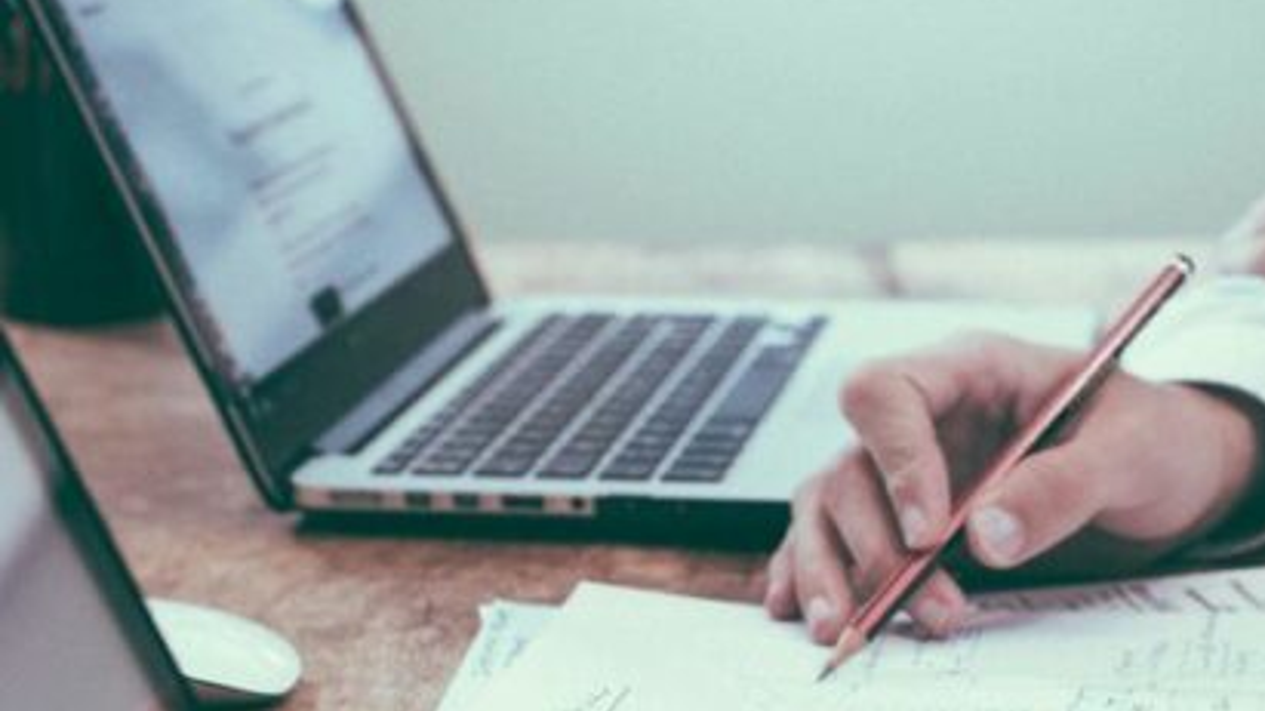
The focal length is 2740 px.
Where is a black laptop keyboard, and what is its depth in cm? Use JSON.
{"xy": [610, 401], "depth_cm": 82.4}
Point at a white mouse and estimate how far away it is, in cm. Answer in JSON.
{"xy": [226, 654], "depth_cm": 65.4}
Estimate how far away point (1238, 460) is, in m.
0.75
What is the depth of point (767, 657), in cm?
66.7
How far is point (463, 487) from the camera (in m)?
0.76
